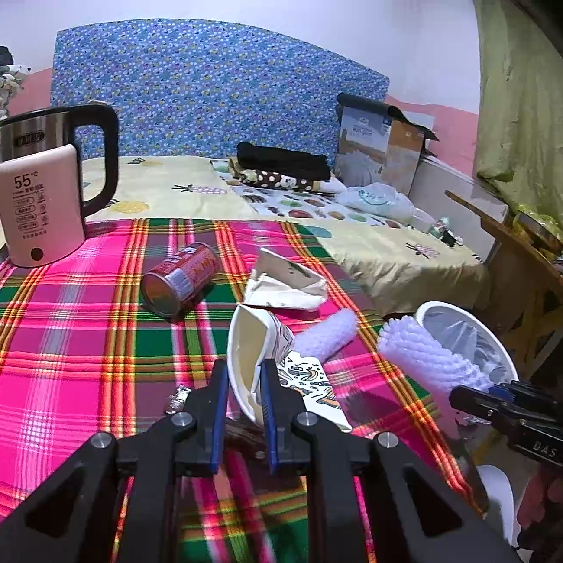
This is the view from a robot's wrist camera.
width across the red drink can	1.9 inches
